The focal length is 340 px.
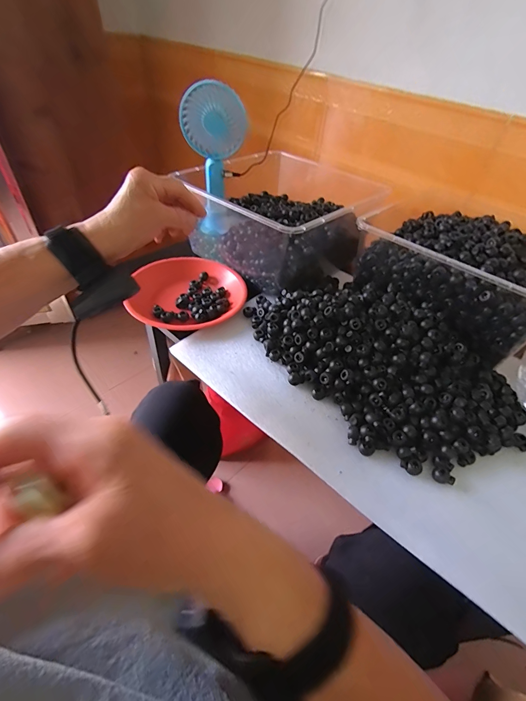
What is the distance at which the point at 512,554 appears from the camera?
0.335 m

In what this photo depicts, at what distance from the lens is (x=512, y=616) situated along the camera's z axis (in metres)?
0.295

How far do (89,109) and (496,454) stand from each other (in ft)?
4.873

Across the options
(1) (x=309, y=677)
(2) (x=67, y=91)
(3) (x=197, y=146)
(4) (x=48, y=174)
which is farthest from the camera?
(4) (x=48, y=174)

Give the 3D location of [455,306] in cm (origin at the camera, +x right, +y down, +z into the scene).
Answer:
(27.1, -6.1, 47.3)

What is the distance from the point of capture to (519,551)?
13.24 inches

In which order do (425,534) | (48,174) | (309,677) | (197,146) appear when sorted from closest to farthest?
(309,677), (425,534), (197,146), (48,174)

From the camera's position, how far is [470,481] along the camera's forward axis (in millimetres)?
378

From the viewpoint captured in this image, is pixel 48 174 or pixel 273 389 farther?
pixel 48 174

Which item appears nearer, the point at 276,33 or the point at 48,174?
the point at 48,174

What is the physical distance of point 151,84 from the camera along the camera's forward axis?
3.807 ft

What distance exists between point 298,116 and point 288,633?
1125mm

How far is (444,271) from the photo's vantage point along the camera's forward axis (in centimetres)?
46.2

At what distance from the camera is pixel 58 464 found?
144 mm

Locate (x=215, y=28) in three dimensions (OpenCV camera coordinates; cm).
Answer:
(-21.5, -144.9, 150.8)

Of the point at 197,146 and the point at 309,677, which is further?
the point at 197,146

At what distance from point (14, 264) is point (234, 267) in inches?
13.75

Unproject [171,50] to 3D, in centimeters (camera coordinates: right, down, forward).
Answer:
(-30.4, -99.9, 111.8)

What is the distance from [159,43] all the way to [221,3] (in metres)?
0.580

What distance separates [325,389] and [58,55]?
1.239 meters

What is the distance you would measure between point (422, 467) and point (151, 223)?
16.08 inches

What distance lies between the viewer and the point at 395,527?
1.115 ft

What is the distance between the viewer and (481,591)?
1.009 ft
